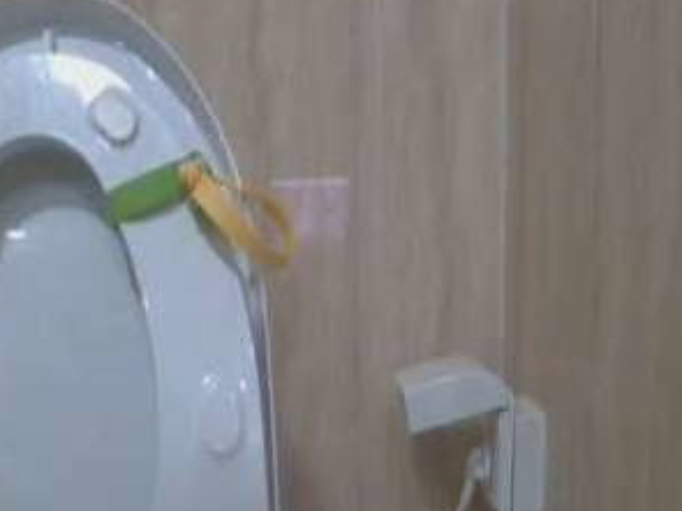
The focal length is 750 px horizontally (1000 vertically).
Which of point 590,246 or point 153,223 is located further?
point 590,246

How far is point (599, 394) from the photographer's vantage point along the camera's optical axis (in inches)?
25.96

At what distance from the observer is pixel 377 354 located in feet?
3.071

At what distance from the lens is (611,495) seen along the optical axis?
626mm

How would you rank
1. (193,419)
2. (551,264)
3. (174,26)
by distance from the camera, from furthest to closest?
1. (174,26)
2. (551,264)
3. (193,419)

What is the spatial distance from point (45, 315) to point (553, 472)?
0.506 metres

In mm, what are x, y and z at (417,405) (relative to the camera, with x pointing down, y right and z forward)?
(122, 82, 800)

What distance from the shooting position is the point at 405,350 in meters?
0.940

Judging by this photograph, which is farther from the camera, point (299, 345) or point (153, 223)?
point (299, 345)

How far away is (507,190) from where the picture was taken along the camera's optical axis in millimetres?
939

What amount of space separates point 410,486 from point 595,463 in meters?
0.316

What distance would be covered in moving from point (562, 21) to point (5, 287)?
56.0cm

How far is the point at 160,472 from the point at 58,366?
13.9cm

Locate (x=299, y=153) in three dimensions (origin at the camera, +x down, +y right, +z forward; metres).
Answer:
(-0.092, -0.051, 0.933)

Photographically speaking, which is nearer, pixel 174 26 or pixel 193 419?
pixel 193 419

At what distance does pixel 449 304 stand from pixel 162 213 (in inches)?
17.40

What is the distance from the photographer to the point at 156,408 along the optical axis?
616 millimetres

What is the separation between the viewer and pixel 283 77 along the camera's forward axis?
932 mm

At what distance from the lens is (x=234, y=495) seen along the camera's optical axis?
0.546 m

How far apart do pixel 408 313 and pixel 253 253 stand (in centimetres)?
40.2

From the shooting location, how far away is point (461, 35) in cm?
94.3

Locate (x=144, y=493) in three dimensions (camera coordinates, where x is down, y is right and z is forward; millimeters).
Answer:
(147, -163, 605)

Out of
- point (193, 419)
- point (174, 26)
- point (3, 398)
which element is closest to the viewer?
point (193, 419)
